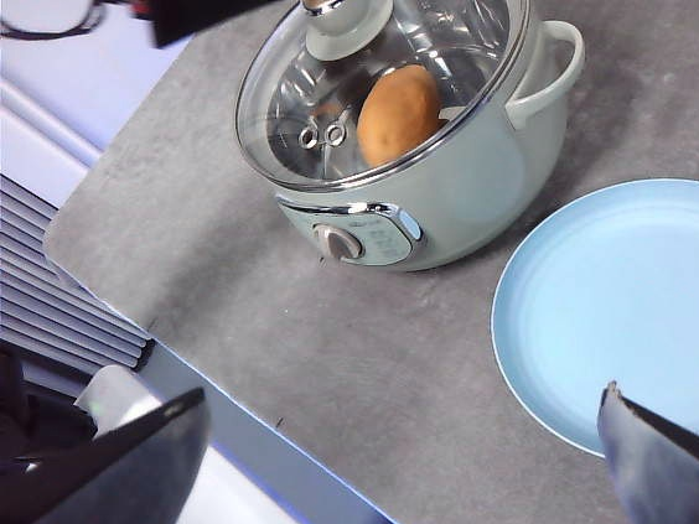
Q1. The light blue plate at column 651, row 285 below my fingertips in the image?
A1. No.

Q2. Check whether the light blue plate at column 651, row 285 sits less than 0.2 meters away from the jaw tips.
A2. No.

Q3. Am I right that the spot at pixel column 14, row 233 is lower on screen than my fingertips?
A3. No.

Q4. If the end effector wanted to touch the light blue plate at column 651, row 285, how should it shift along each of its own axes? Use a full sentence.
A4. Using the gripper's own axes, the move from the fingertips to the light blue plate at column 651, row 285 is 0.169 meters to the right, 0.061 meters down and 0.247 meters forward.

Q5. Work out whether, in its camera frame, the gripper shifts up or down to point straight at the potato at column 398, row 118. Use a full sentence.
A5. To point straight at the potato at column 398, row 118, the robot's hand shifts in its camera picture up.

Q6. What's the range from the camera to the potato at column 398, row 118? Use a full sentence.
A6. From the lens, the potato at column 398, row 118 is about 0.427 meters away.

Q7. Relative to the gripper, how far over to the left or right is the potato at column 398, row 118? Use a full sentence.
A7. Compared with the fingertips, the potato at column 398, row 118 sits off to the side by 0.005 meters to the left.

